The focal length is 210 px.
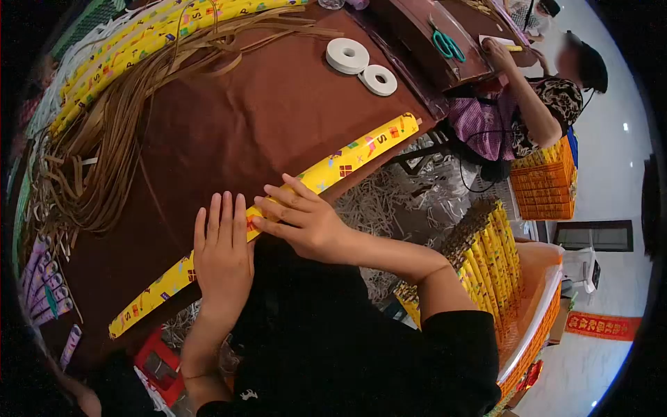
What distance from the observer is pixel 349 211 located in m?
1.117

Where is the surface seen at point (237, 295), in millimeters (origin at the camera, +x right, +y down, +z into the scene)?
(-121, 109, 233)

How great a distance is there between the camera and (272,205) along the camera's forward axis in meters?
0.261

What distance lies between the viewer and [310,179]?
11.35 inches

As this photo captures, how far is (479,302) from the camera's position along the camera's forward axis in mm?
620

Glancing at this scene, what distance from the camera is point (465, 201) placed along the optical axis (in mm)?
1416

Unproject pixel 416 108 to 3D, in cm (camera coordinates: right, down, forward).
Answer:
(16.8, -20.2, 37.2)

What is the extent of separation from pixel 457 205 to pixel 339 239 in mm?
1460

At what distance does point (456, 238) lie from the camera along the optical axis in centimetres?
75.3

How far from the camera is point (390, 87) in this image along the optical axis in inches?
13.90

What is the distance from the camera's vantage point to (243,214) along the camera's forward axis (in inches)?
10.00

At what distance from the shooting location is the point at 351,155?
30.5 centimetres

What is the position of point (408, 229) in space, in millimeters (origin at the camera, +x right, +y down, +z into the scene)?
(451, 123, 1222)

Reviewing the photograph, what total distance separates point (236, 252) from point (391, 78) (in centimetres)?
40.5

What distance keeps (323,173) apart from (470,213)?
0.827 metres
